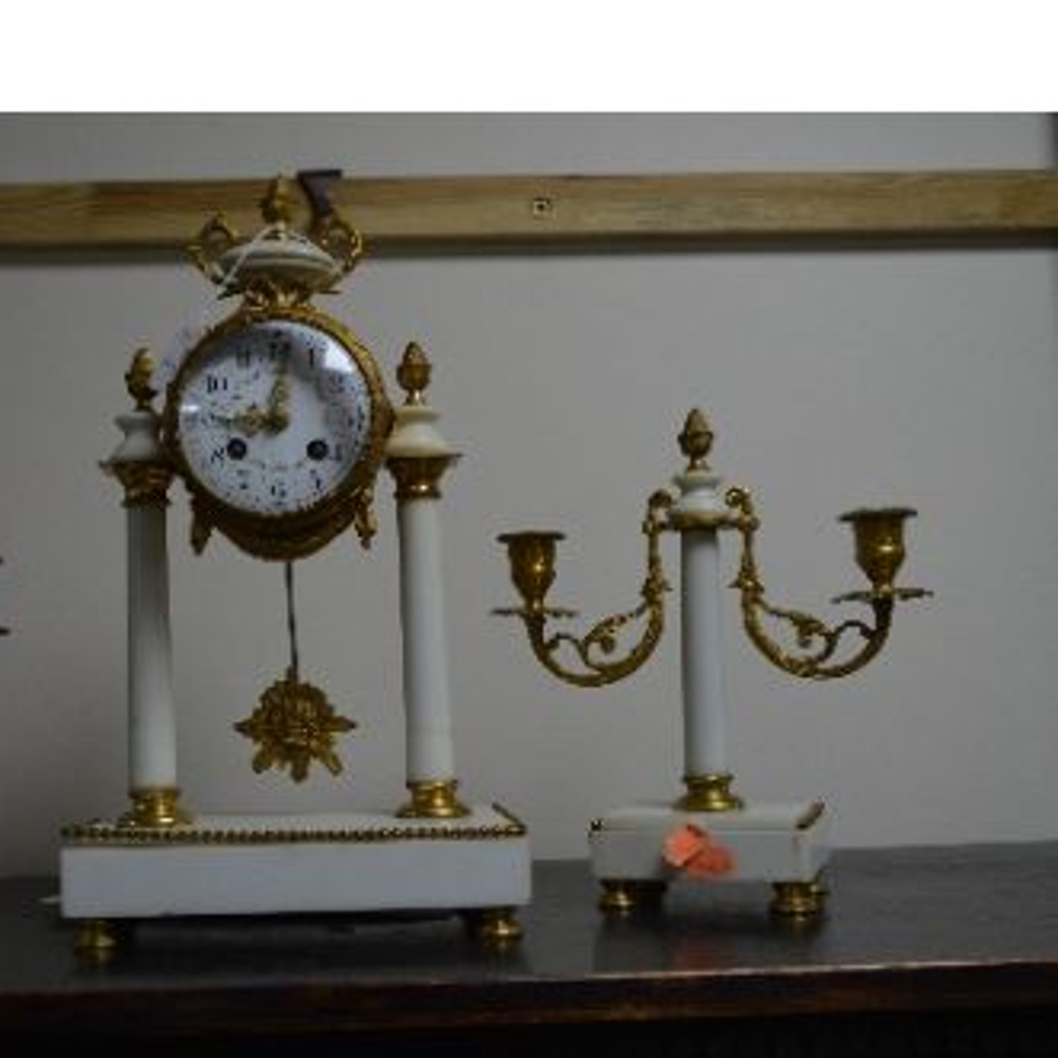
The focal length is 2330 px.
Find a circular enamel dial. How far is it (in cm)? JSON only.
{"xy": [273, 417], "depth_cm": 104.6}
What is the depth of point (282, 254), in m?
1.061
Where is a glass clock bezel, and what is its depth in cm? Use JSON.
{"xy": [305, 519], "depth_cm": 105.2}
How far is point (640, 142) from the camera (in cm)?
133.3
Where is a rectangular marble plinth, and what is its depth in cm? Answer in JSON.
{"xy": [295, 864], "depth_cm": 102.8}
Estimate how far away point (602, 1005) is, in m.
0.950
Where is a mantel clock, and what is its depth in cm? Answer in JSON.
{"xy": [279, 506], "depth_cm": 104.7}
